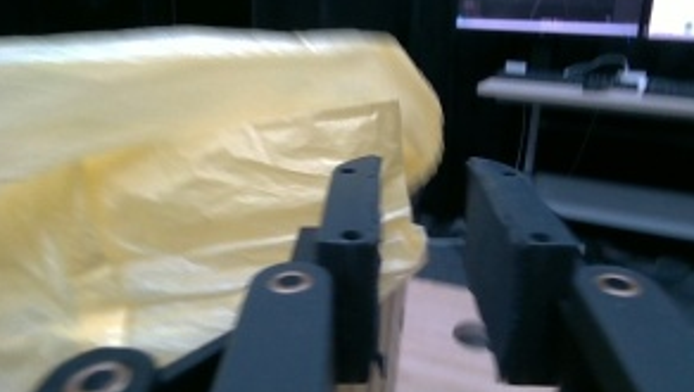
(1) Based on this photo, what's the distance between the point at <450, 15> and the point at <364, 264> in cm?
Solution: 212.2
(2) Based on this photo, what's the distance between the point at <673, 17> and the point at <502, 338> in cm?
Solution: 179.7
(3) Based on this photo, what's the distance between the point at <526, 231> and the point at <559, 39> in cm?
Solution: 190.0
(4) From the camera, how far is the point at <526, 231> in cm?
Solution: 7.6
